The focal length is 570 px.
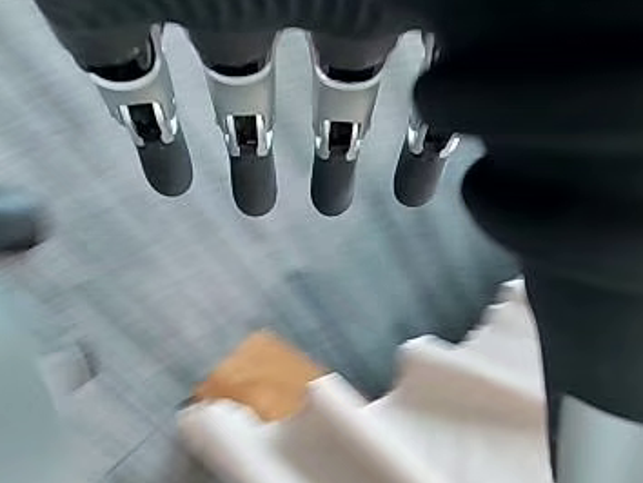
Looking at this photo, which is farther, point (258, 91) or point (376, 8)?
point (258, 91)

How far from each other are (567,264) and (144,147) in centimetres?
13.2

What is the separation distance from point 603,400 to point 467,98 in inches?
1.69

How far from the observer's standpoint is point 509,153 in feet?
0.217

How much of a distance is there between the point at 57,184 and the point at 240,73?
541 mm

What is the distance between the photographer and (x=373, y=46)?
13.3cm

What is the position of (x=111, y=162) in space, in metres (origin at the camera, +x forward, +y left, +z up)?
(0.655, 0.231, 0.084)

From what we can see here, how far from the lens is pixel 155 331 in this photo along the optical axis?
724 millimetres

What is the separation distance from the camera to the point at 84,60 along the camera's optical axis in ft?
0.423

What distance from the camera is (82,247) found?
657 millimetres

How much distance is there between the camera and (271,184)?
0.196 metres

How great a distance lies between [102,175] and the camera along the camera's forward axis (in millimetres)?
652

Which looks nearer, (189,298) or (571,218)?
(571,218)

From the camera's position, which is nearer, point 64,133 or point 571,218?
point 571,218

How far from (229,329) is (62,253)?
9.19 inches

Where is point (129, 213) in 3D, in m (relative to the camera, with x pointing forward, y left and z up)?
(0.677, 0.222, 0.030)

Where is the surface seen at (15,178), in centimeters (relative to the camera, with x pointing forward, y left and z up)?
(60.6, 31.2, 6.1)

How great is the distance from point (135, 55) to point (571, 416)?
112mm

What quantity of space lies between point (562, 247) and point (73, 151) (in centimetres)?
64.6

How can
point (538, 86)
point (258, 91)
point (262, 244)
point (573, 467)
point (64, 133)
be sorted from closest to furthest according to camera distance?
point (538, 86) → point (573, 467) → point (258, 91) → point (64, 133) → point (262, 244)

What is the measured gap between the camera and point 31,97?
23.73 inches

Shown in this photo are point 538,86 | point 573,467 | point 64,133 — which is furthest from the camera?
point 64,133

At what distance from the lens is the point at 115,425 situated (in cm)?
71.7
